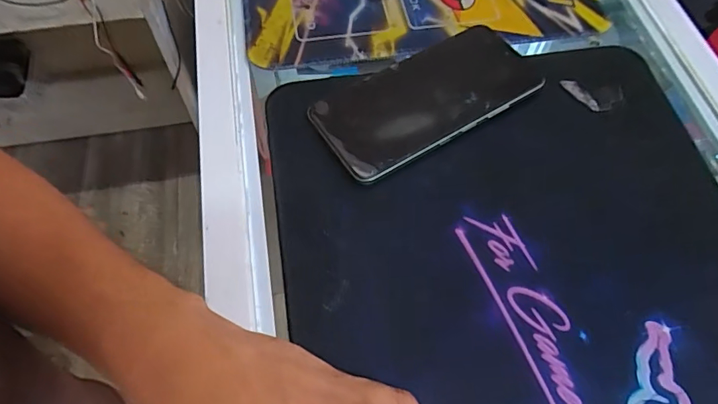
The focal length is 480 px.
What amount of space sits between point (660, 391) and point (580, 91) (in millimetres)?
210

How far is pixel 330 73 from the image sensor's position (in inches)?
14.48

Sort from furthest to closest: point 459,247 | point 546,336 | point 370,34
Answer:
1. point 370,34
2. point 459,247
3. point 546,336

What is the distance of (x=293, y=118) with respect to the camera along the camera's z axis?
34.0 centimetres

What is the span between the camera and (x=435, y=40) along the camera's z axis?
0.38m

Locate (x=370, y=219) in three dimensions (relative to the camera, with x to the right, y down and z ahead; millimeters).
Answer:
(8, 11, 310)

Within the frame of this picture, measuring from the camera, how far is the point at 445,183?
323mm

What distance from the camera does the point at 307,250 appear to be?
297 millimetres

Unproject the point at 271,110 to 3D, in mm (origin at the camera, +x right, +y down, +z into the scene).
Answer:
(-63, -66, 346)

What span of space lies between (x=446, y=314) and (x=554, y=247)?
84 mm

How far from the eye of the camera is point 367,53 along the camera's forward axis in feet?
1.24

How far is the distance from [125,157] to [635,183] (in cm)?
164.3

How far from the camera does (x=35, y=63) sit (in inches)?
60.93

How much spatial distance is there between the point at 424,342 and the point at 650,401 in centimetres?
12.3

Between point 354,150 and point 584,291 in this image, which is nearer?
point 584,291

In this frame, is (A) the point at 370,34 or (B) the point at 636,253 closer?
(B) the point at 636,253

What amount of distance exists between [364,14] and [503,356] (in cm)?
28.4

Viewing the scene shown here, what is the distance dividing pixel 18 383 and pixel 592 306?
31.6cm

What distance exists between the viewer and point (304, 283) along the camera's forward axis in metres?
0.29

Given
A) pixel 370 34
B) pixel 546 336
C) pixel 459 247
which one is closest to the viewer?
pixel 546 336

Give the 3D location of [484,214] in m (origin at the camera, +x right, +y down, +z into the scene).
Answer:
(0.082, 0.008, 0.312)

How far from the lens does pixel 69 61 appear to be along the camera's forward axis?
1559 millimetres

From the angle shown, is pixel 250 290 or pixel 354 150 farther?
pixel 354 150
